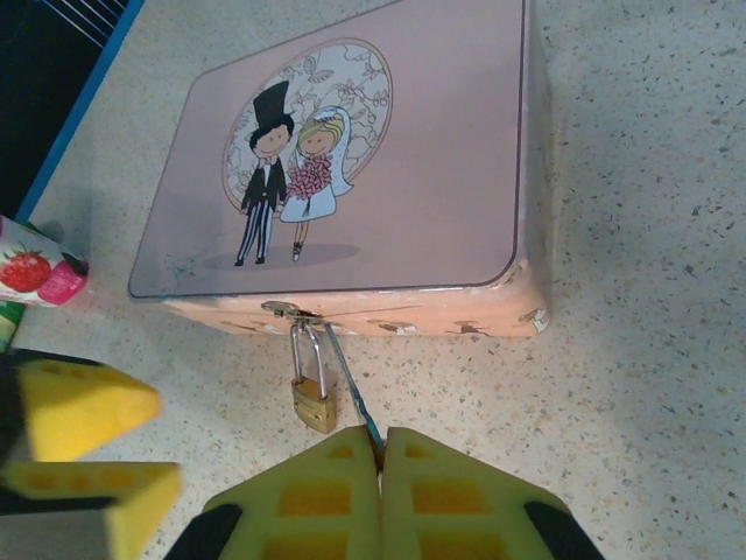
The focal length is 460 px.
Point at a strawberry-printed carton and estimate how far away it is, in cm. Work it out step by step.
Location: (40, 274)
Opposite edges: (37, 303), (44, 237)
Size in the image = sqrt((44 - 37)^2 + (303 - 237)^2) = 66 px
Real size: about 6.7 cm
Distance from the camera = focal length * real size / size in the image = 460 * 6.7 / 66 = 46.7 cm
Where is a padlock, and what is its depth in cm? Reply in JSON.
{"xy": [315, 399], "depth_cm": 26.6}
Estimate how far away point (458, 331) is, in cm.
24.7
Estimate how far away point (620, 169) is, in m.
0.25
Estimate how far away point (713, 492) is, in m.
0.19
